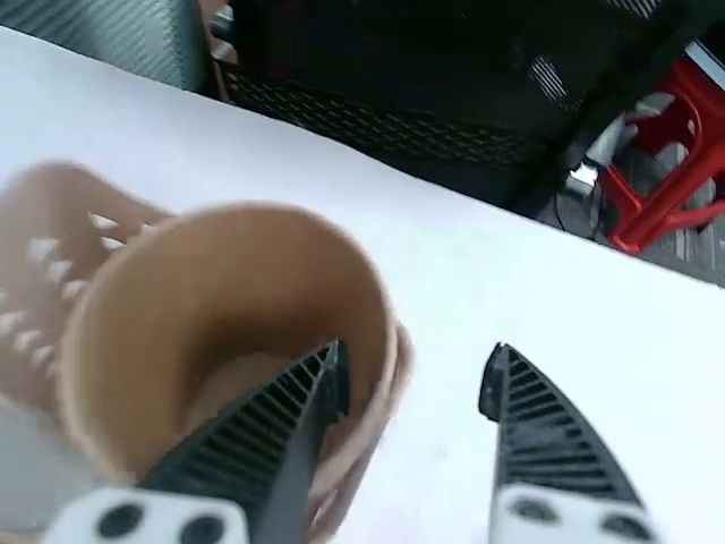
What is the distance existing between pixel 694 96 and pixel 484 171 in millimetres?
780

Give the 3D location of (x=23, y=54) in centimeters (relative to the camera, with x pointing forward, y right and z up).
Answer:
(41.3, -28.6, 17.7)

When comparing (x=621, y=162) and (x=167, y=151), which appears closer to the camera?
(x=167, y=151)

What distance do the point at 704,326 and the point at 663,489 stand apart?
13.1 cm

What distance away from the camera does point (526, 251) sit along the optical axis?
386 millimetres

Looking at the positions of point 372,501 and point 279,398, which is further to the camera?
point 372,501

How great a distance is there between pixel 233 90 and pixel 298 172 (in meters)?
0.311

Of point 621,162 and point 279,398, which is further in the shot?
point 621,162

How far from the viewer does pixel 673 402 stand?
0.335m

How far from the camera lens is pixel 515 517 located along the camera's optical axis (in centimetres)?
7.3

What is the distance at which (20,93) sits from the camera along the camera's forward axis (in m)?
0.393

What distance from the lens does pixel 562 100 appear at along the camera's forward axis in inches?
19.37

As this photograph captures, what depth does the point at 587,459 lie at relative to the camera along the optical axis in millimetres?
91

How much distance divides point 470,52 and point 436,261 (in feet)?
0.747

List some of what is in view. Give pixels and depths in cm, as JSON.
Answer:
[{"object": "red stool", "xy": [671, 197], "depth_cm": 124.3}]

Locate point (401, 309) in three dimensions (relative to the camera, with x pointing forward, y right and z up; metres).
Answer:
(0.345, 0.018, -0.025)

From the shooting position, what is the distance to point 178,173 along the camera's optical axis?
376 mm

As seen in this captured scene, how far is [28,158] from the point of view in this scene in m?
0.364
